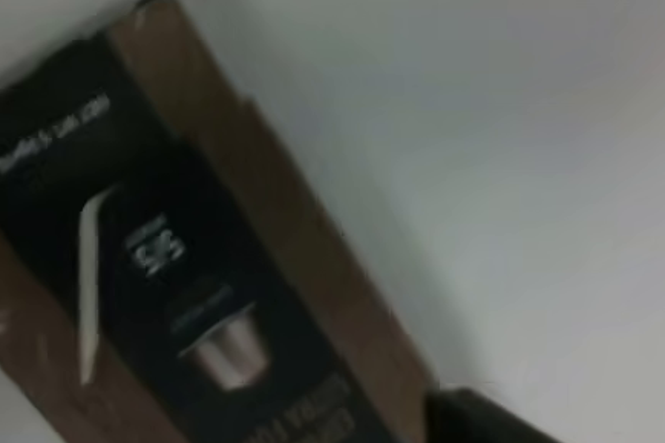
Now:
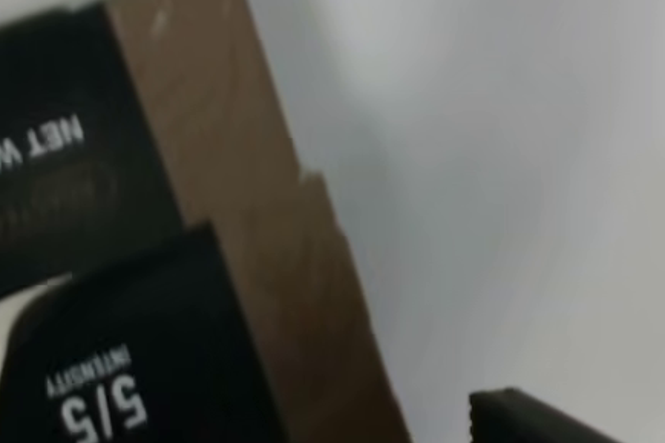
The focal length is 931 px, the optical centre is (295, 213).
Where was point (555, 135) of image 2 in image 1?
[466, 79]
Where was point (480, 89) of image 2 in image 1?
[407, 60]
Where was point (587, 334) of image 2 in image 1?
[519, 207]
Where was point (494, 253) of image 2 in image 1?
[441, 166]
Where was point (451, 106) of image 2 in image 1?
[390, 76]
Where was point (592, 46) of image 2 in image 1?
[478, 15]
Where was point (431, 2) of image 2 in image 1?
[361, 12]
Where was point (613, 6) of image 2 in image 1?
out of view
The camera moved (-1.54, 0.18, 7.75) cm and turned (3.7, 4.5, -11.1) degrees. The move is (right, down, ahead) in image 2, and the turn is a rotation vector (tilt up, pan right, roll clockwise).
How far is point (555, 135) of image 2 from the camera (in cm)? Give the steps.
Same point in image 1: (466, 79)
Lens distortion: small
Without the rotation = (466, 79) rotated by (-3.7, -4.5, 11.1) degrees = (407, 168)
Shift in x = 407 - 555 = -148 px
Pixels from centre = 407 - 295 = 112 px
Depth = (focal length × move right - pixels from centre × move ahead) / shift = (931 × (-1.54) - 112 × 7.75) / (-148) = (-1433.74 - 868) / (-148) = -2301.74 / (-148) = 15.6 cm
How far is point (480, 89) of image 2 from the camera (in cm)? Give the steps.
Same point in image 1: (407, 60)
Lens distortion: small
Without the rotation = (407, 60) rotated by (-3.7, -4.5, 11.1) degrees = (354, 139)
Shift in x = 354 - 480 = -126 px
Pixels from centre = 354 - 295 = 59 px
Depth = (focal length × move right - pixels from centre × move ahead) / shift = (931 × (-1.54) - 59 × 7.75) / (-126) = (-1433.74 - 457.25) / (-126) = -1890.99 / (-126) = 15.0 cm
